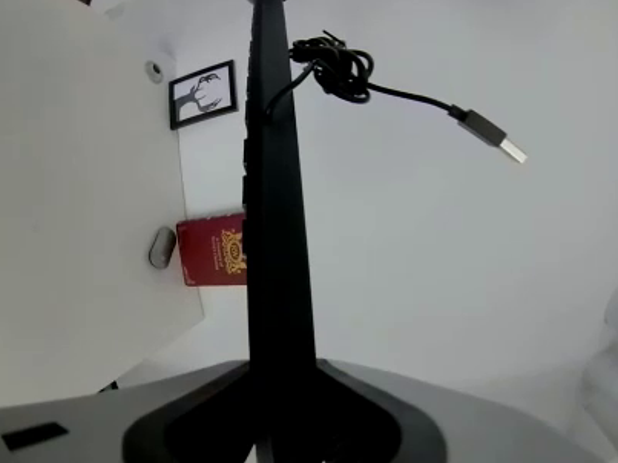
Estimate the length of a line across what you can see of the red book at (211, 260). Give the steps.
True size ≈ 16.5 cm
Opposite edges: (210, 218), (213, 284)
Size in pixels = √((213 - 210)² + (284 - 218)²) = 66 px
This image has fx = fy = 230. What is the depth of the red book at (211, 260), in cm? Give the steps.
Depth = focal length × true size / size in pixels = 230 × 16.5 / 66 = 57.5 cm
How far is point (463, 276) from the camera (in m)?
0.451
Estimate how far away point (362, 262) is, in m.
0.512
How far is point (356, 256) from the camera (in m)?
0.514
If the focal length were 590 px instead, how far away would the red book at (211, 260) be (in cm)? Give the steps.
Depth = focal length × true size / size in pixels = 590 × 16.5 / 66 = 147.5 cm
